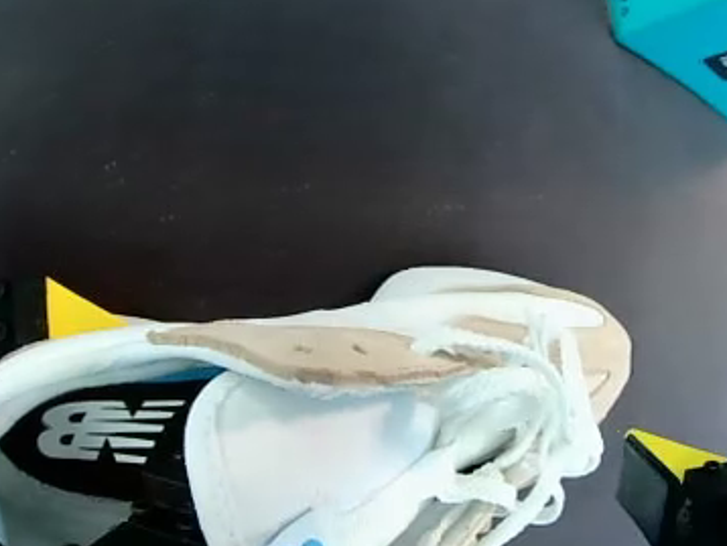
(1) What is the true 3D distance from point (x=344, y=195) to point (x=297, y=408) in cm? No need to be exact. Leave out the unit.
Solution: 12
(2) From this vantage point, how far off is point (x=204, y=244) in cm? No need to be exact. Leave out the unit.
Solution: 17
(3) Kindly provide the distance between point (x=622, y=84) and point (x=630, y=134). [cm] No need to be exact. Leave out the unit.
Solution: 4
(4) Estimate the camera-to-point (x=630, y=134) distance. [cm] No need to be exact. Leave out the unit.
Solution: 26
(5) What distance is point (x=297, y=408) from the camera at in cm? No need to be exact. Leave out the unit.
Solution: 9
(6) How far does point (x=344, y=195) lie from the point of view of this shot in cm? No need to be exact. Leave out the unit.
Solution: 19
